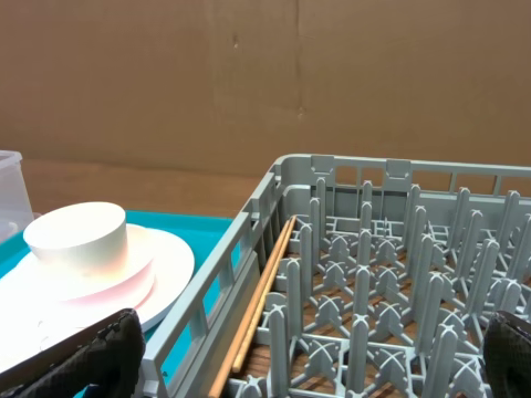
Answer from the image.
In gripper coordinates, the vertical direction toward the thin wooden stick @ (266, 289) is down.
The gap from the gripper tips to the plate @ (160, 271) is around 33 centimeters.
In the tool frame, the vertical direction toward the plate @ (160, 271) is down.
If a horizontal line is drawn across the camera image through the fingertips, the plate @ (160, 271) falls above it.
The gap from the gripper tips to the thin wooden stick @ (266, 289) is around 26 centimeters.
